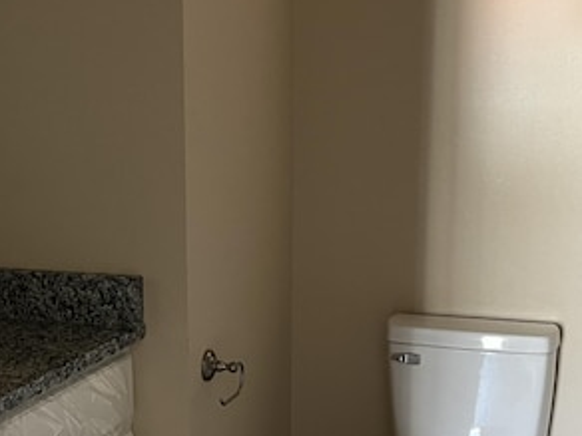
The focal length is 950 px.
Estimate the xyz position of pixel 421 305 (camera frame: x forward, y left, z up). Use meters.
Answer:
(2.56, -0.35, -0.24)

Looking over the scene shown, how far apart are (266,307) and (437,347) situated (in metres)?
0.44

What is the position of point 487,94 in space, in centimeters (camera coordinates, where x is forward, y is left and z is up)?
(248, -50, 31)

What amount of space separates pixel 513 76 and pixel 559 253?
46 centimetres

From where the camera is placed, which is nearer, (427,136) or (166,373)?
(166,373)

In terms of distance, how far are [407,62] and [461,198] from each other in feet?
1.24

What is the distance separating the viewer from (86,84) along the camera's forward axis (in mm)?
1875

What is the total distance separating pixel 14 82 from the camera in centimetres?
192

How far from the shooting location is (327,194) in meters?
2.61

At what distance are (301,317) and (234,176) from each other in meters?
0.67

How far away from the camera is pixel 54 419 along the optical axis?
5.24ft

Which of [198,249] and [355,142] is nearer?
[198,249]

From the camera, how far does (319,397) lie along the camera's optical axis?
2677 mm

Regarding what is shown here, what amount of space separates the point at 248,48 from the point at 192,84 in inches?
15.4

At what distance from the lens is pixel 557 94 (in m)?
2.43

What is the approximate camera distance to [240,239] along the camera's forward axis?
2.18 metres

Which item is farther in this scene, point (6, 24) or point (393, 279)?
point (393, 279)

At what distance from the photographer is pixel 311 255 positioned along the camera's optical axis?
8.65 feet

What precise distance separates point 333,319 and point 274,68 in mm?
707

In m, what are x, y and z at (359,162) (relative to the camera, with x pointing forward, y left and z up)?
(2.58, -0.18, 0.15)

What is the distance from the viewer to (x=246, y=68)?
2.22 m
